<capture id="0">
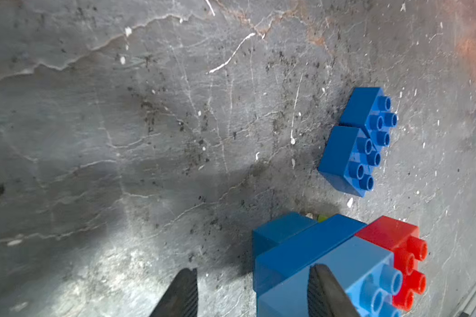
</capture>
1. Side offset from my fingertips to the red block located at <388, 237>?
6.5 centimeters right, roughly.
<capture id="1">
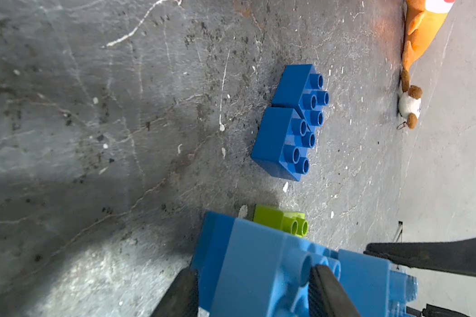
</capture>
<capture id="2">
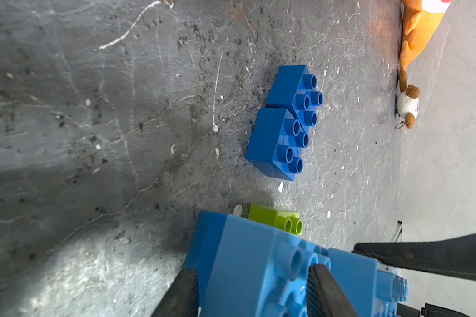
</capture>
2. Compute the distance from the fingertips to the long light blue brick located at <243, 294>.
The fingertips are 0.6 centimeters from the long light blue brick located at <243, 294>.
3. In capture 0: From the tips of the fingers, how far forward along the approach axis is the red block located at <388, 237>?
4.3 centimeters along the approach axis.
